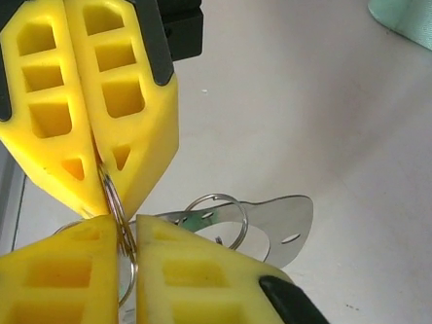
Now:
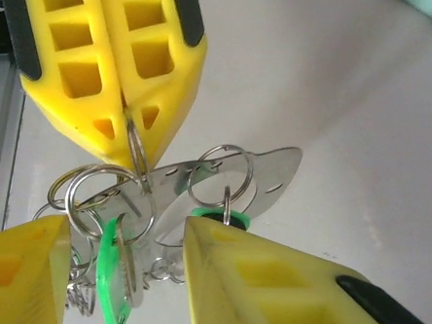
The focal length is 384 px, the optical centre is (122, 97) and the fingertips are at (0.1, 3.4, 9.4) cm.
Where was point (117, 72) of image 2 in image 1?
[87, 111]
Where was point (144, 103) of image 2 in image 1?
[114, 142]
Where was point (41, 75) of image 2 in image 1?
[11, 116]
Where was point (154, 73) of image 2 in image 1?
[125, 113]
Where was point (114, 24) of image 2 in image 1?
[85, 66]
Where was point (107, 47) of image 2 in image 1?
[77, 87]
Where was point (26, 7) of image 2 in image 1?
[1, 52]
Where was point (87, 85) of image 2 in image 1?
[58, 126]
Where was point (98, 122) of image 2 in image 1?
[67, 162]
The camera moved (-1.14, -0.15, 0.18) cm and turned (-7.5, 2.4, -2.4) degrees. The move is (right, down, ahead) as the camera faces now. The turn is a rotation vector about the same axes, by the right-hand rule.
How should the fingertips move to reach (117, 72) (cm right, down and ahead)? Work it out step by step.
Same point in image 1: (87, 111)
Lens distortion: small
Corrected for the turn = (87, 111) rotated by (7.5, -2.4, 2.4) degrees = (71, 59)
Parallax in x = 71 - 117 = -46 px
Pixels from centre = 71 - 122 = -51 px
Depth = (focal length * move right - pixels from centre * move ahead) / parallax = (384 * (-1.14) - (-51) * 0.18) / (-46) = (-437.76 - (-9.18)) / (-46) = -428.58 / (-46) = 9.3 cm
Right of the camera = (x - centre x) * depth / focal length = (117 - 122) * 9.3 / 384 = -0.1 cm
Down from the camera = (y - centre y) * depth / focal length = (72 - 97) * 9.3 / 384 = -0.6 cm
From the fingertips = (right, down, depth) - fingertips = (-0.1, -0.6, 9.3) - (0.1, 3.4, 9.4) = (-0.2, -4.0, -0.1) cm
Would the fingertips close on that exact spot? no
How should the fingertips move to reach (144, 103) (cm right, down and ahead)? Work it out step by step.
Same point in image 1: (114, 142)
Lens distortion: small
Corrected for the turn = (114, 142) rotated by (7.5, -2.4, 2.4) degrees = (97, 91)
Parallax in x = 97 - 144 = -47 px
Pixels from centre = 97 - 122 = -25 px
Depth = (focal length * move right - pixels from centre * move ahead) / parallax = (384 * (-1.14) - (-25) * 0.18) / (-47) = (-437.76 - (-4.5)) / (-47) = -433.26 / (-47) = 9.2 cm
Right of the camera = (x - centre x) * depth / focal length = (144 - 122) * 9.2 / 384 = 0.5 cm
Down from the camera = (y - centre y) * depth / focal length = (103 - 97) * 9.2 / 384 = 0.1 cm
From the fingertips = (right, down, depth) - fingertips = (0.5, 0.1, 9.2) - (0.1, 3.4, 9.4) = (0.4, -3.3, -0.2) cm
Would the fingertips close on that exact spot? no
